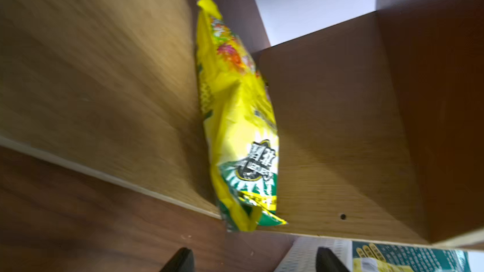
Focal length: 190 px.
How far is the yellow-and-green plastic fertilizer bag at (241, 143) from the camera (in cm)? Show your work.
Physical size ≈ 14.1 cm
Endpoints: (225, 24), (254, 228)
Apparent size = √((254 - 225)² + (228 - 24)²) = 206 px
Depth = focal length × physical size / apparent size = 190 × 14.1 / 206 = 13.0 cm
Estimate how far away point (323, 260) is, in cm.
8.3
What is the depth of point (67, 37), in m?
0.081
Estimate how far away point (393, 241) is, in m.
0.148
